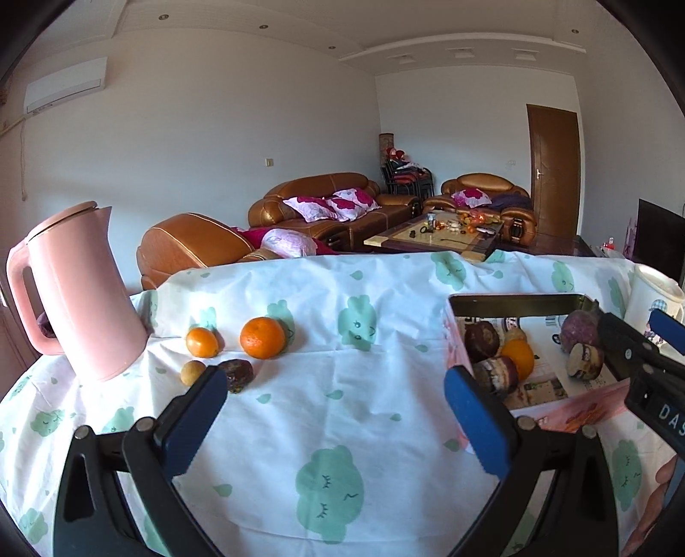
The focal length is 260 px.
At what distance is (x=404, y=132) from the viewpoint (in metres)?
3.821

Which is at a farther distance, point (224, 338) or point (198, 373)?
point (224, 338)

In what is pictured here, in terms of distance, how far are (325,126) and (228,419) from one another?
372.9cm

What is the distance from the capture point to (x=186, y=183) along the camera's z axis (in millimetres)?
1949

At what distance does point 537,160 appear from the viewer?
108.24 inches

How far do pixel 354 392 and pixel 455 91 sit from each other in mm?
4779

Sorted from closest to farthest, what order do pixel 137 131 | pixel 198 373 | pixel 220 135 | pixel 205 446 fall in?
pixel 205 446
pixel 198 373
pixel 137 131
pixel 220 135

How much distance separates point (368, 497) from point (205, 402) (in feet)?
0.390

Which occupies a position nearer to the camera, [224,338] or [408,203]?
[224,338]

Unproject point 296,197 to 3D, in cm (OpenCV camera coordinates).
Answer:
(-38.0, -94.2, 243.9)

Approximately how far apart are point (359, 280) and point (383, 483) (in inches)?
8.24

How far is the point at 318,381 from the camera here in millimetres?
229

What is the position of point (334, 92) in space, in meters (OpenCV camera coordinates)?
(-0.002, -2.931, 3.015)

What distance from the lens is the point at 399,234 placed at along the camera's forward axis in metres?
1.785

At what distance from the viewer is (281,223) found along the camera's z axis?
2.316m

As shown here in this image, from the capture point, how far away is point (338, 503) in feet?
0.405

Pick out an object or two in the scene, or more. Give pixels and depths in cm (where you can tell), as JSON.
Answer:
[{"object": "kettle", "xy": [81, 291]}, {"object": "small brown fruit", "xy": [194, 372]}, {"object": "cloth", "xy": [343, 377], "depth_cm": 23.0}]

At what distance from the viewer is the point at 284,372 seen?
24.2 centimetres
